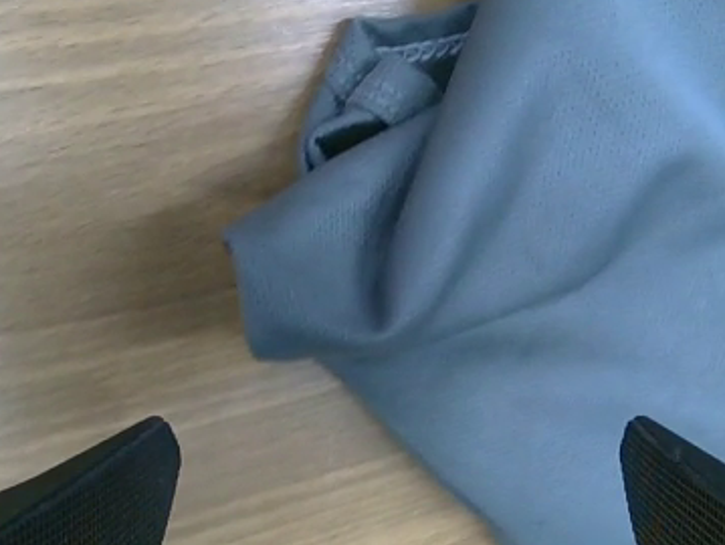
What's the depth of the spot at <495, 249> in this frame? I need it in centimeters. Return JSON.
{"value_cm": 16.1}

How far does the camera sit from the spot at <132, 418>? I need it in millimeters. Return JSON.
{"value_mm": 180}

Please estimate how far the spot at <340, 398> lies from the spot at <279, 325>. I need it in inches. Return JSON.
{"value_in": 2.3}

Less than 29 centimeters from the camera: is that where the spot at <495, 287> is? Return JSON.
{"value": true}

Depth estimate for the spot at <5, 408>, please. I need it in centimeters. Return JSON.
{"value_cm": 17.0}

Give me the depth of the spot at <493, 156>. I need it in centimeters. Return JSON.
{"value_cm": 15.5}

